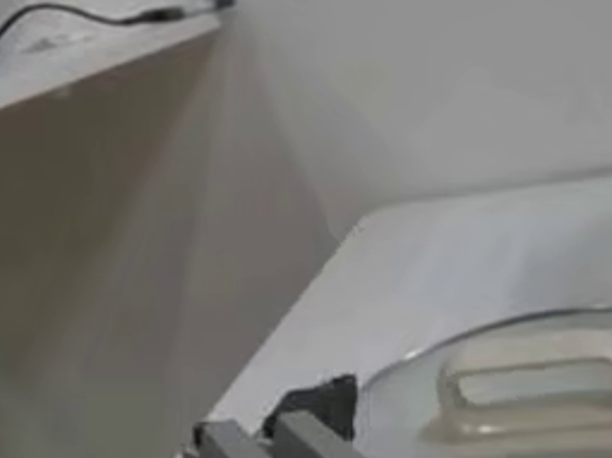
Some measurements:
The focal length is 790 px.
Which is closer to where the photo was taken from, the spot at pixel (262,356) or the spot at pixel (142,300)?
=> Should be the spot at pixel (262,356).
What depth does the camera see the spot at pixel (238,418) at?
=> Roughly 0.48 meters.
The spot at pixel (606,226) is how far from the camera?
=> Roughly 0.57 meters.
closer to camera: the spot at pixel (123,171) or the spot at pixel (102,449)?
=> The spot at pixel (123,171) is closer.
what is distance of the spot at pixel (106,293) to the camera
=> That's 0.93 meters.
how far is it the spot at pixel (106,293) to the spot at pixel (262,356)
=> Estimated: 0.42 meters.
